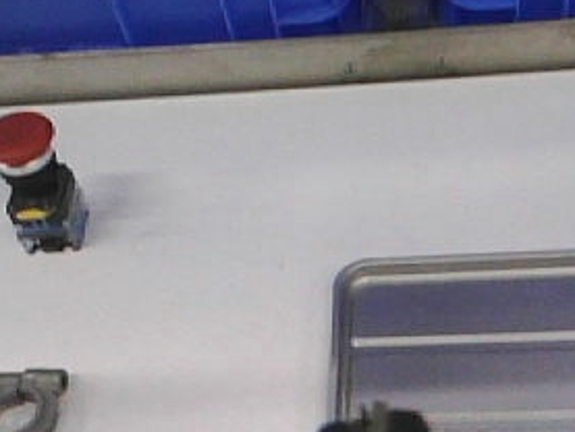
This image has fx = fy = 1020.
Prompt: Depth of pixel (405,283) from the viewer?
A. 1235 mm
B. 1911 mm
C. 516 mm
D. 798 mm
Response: C.

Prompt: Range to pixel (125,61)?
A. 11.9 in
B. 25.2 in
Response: B.

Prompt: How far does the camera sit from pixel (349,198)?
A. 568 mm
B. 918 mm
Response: A.

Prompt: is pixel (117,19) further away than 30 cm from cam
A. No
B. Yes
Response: B.

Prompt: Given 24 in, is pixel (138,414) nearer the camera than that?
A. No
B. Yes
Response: B.

